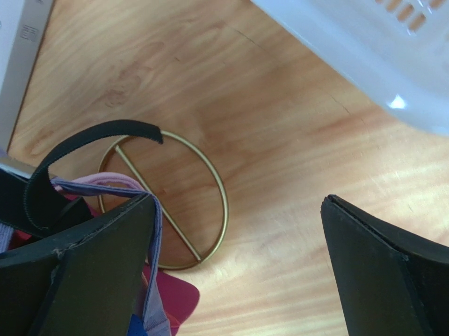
**Say how far the tool tip is from the white basket at (439, 56).
A. 410 mm
B. 241 mm
C. 697 mm
D. 142 mm**
D

